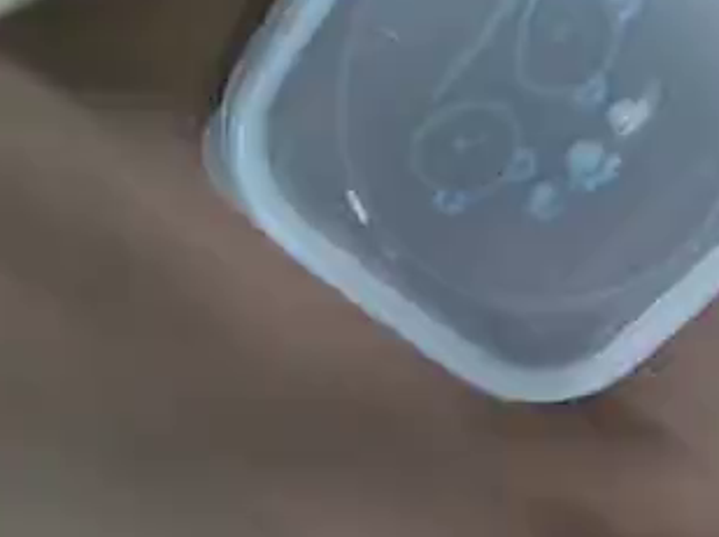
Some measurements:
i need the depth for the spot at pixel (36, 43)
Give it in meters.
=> I'd estimate 0.211 meters.
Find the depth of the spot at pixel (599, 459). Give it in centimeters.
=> Roughly 23.3 centimeters.
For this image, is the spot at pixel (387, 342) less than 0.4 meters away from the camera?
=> Yes
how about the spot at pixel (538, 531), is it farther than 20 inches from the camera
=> No
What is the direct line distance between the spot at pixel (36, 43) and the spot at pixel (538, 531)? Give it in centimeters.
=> Roughly 17.5 centimeters in a straight line.
